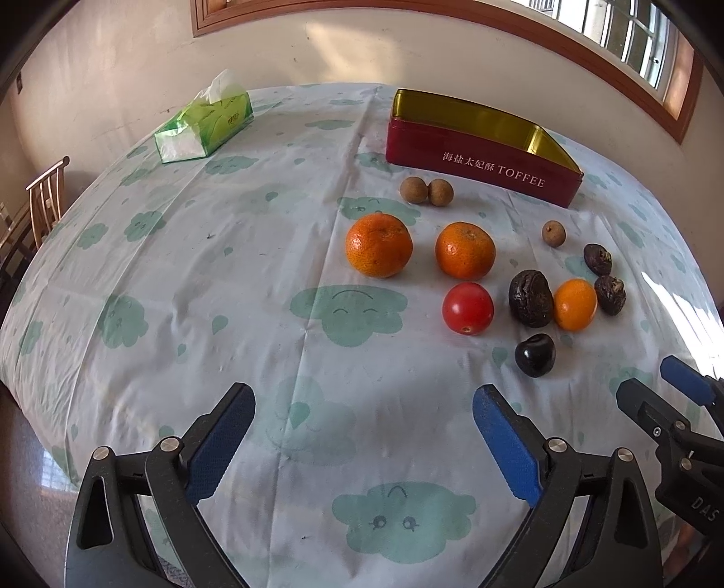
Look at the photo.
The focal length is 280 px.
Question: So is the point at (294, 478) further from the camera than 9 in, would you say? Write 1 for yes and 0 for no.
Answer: 0

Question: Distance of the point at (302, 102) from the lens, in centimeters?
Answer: 39.7 cm

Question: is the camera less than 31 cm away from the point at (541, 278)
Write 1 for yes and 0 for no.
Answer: 1

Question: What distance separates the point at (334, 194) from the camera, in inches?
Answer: 9.0 in

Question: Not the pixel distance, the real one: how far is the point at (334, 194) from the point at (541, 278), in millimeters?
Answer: 179 mm

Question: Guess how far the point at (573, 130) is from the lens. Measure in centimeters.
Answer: 49.0 cm

